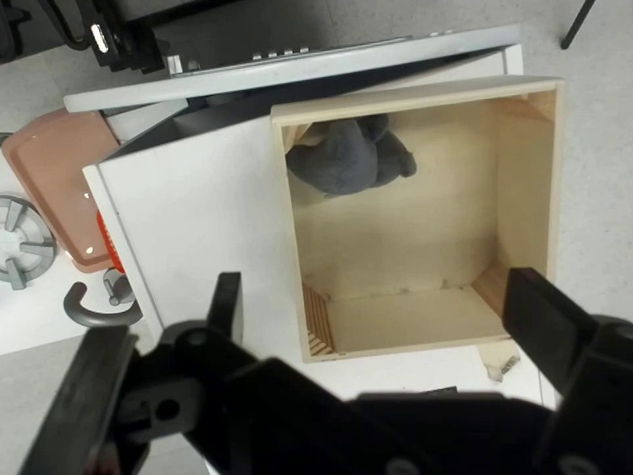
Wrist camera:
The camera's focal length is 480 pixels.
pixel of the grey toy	(345, 158)
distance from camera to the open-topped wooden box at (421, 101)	219 millimetres
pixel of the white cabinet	(190, 211)
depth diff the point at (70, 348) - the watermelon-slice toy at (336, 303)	Not in the image
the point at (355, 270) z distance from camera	307 millimetres
